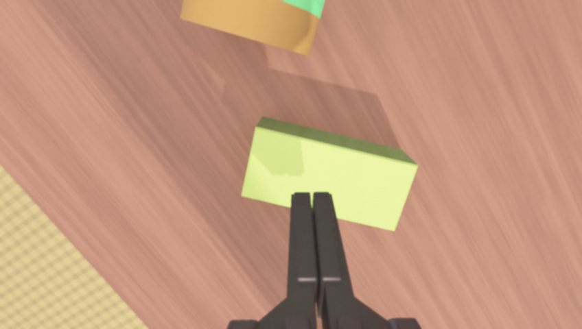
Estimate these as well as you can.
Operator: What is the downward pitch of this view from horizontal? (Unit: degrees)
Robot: 73°.
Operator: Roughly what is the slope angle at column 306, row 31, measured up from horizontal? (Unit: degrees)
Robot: 61°.
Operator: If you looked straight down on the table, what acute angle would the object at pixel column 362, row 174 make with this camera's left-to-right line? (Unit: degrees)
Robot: 13°.
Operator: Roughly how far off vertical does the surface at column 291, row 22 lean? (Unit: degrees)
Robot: 51°.
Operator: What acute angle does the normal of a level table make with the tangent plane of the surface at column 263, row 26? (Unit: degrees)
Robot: 73°.
